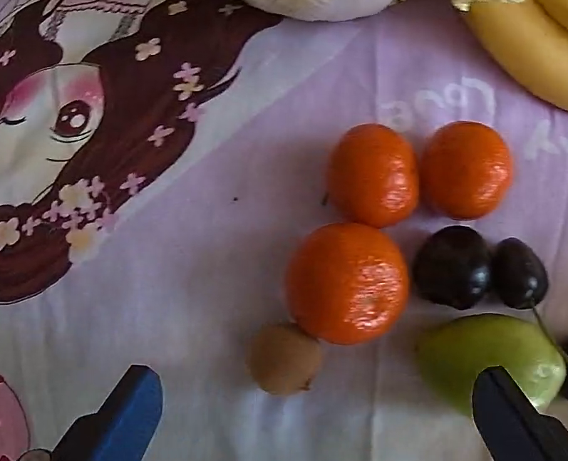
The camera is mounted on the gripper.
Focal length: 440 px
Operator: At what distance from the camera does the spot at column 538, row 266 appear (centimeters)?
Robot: 14.1
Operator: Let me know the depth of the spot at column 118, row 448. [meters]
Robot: 0.082
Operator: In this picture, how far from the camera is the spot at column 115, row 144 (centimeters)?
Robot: 18.5
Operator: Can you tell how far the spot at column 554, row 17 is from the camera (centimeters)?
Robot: 14.7
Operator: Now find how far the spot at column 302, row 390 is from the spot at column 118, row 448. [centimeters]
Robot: 7.3
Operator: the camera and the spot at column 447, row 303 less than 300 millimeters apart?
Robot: Yes.
